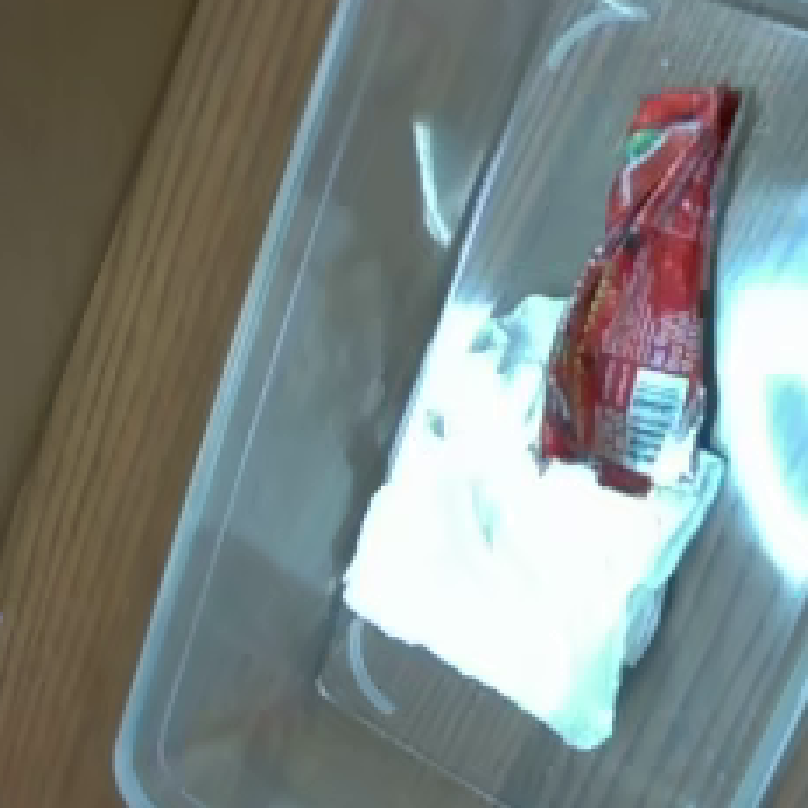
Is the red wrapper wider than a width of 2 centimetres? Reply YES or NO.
YES
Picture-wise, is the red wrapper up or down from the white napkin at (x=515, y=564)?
up
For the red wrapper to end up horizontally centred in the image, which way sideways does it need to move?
left
